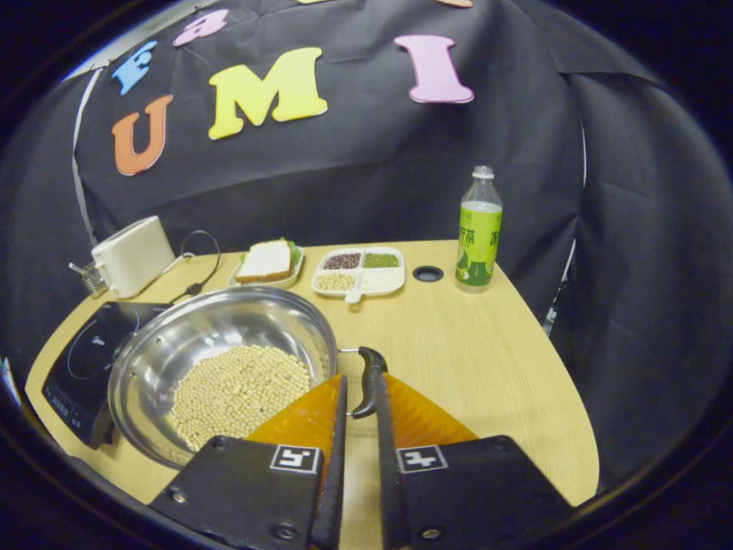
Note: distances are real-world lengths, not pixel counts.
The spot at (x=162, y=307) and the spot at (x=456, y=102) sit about eighty-two centimetres from each other.
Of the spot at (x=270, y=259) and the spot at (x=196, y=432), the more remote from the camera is the spot at (x=270, y=259).
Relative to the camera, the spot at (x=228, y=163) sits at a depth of sixty-one centimetres.
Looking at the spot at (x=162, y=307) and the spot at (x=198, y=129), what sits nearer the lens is the spot at (x=162, y=307).
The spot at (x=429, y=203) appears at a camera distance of sixty-seven centimetres.
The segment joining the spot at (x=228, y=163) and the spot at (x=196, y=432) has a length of seventy-four centimetres.
